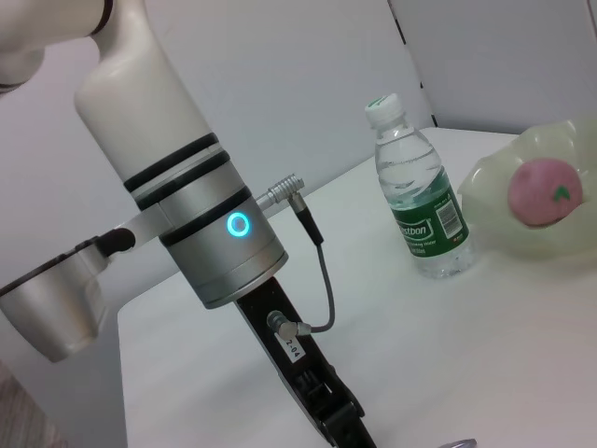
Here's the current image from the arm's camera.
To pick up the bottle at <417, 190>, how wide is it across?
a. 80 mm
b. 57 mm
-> b
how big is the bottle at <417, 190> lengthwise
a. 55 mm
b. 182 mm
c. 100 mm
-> b
